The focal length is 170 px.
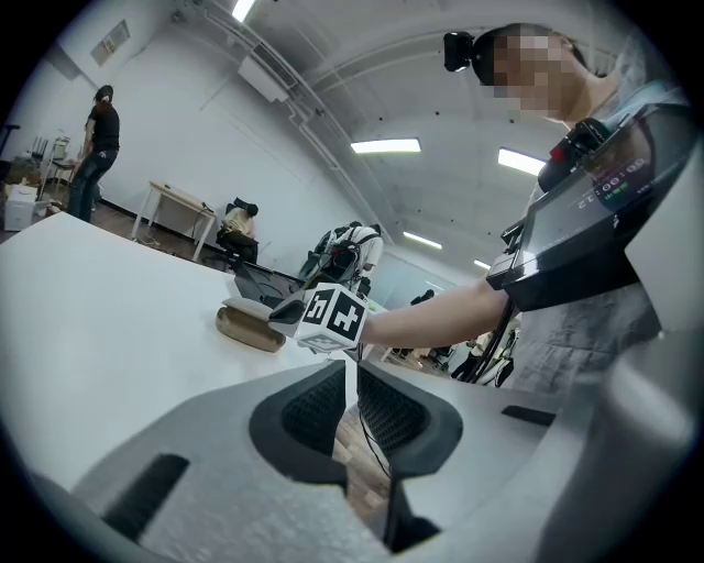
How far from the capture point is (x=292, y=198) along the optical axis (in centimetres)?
328.0

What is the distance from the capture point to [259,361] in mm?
288

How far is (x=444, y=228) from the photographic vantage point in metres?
4.51

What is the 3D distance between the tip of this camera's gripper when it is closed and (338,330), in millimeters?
96

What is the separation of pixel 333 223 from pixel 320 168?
4.743ft

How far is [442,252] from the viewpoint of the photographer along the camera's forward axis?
5027 millimetres

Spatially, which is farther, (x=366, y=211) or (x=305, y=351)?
(x=366, y=211)

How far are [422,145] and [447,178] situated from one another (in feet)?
2.81

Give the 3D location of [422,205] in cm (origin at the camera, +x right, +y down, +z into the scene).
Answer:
(190.2, -208.1, 414.5)

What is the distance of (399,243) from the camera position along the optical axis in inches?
226.55

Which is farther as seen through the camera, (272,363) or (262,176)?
(262,176)

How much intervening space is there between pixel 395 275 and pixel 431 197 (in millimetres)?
2717

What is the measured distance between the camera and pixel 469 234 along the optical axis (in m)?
4.02

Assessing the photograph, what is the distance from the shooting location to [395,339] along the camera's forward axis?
0.863 ft

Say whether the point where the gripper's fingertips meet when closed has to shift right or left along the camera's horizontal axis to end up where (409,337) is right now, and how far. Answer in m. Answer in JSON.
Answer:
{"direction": "right", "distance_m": 0.084}

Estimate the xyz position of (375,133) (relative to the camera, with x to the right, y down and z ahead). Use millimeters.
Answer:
(436, -2884, 2619)

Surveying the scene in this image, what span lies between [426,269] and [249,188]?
203.99 inches

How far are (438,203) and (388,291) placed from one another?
3069 millimetres

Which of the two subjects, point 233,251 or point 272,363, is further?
point 233,251

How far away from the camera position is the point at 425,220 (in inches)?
187.76

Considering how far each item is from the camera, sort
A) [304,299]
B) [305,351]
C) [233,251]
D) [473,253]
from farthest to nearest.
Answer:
[473,253] → [233,251] → [305,351] → [304,299]

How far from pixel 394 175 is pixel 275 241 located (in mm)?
3227

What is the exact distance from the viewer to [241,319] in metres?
0.31

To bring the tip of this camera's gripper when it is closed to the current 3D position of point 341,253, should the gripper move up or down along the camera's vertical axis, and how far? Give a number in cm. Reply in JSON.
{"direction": "up", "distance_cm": 34.1}

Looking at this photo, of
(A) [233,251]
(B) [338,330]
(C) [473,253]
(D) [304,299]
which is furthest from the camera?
(C) [473,253]

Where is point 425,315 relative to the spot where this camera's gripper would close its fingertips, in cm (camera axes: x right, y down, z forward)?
(10.9, 0.2, 14.6)

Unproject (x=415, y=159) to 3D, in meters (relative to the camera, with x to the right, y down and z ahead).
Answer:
(1.247, -2.445, 2.821)
